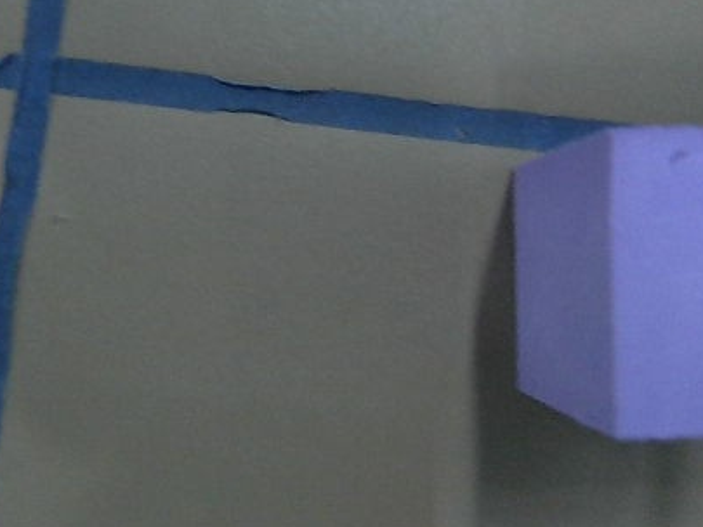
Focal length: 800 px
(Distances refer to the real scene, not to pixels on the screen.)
Could you work out the distance between pixel 177,241 and pixel 617,522?
Approximately 13.9 centimeters.

Could you work out the distance between pixel 386,366 and pixel 117,151?
Approximately 9.1 centimeters.

Could you work out the distance between pixel 476,143 and pixel 243,82?
Approximately 6.4 centimeters.

depth of pixel 117,151
Approximately 20.6 centimeters.

How far is pixel 386,366 from where the picture was taken?
Approximately 21.4 centimeters.

What's the depth to pixel 476,143?
Approximately 21.6 centimeters.

distance camera pixel 243,82
Approximately 20.9 centimeters.

